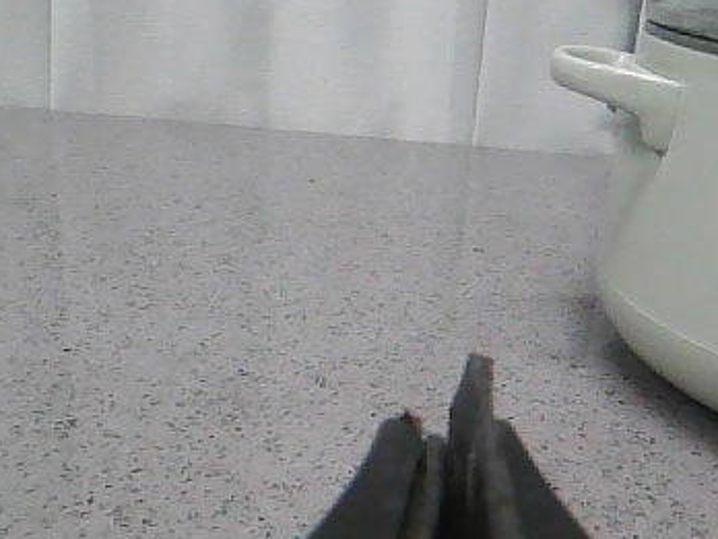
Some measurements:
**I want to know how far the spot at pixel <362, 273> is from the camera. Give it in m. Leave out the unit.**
0.489

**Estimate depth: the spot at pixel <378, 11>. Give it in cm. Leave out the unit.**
74.9

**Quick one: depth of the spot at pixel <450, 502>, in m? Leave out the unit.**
0.117

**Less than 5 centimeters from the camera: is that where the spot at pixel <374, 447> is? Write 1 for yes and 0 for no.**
0

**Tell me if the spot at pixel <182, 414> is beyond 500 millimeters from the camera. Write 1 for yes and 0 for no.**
0

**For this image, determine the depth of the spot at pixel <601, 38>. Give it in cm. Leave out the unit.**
74.5

